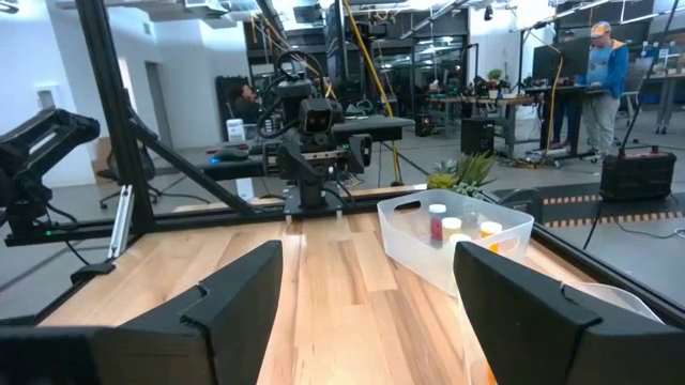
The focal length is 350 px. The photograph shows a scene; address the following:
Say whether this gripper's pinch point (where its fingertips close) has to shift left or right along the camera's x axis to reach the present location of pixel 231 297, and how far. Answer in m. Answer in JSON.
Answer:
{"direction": "left", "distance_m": 0.032}

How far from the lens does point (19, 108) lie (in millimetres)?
3535

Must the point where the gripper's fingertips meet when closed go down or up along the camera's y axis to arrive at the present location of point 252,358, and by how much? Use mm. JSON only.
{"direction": "down", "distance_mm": 20}

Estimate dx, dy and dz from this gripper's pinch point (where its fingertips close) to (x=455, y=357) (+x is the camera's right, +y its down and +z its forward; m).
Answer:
(0.101, 0.141, 0.227)

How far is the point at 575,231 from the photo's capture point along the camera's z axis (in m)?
2.586

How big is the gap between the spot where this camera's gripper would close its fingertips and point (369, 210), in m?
0.650

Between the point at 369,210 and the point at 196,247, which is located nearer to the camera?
the point at 196,247

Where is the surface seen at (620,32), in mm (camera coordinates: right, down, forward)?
(3302, -1912, 4053)

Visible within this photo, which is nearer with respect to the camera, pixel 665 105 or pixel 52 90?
pixel 52 90

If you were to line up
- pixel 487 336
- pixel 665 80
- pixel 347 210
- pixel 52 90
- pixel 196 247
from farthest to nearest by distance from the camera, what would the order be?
pixel 665 80, pixel 52 90, pixel 347 210, pixel 196 247, pixel 487 336

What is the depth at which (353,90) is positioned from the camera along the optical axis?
171.2 centimetres

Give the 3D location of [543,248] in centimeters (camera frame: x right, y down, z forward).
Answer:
(31.6, 8.5, 53.7)

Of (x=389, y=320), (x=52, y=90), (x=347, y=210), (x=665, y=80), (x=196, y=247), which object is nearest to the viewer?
(x=389, y=320)

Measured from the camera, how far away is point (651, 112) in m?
4.292

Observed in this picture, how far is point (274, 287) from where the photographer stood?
94 millimetres

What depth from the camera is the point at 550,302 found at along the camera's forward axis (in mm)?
66

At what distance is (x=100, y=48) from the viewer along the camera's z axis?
2.004 feet

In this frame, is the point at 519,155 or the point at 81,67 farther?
the point at 519,155

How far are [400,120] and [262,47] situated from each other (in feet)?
12.832

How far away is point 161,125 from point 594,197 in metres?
5.056

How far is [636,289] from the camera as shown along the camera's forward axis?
0.392 m

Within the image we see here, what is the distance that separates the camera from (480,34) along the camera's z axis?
4.592m

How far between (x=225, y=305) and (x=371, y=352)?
32.2 cm

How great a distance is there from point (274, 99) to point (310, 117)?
9.4cm

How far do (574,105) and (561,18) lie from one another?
1097 mm

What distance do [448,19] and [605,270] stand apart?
4.963 m

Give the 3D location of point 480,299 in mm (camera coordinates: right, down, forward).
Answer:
(36, 28, 90)
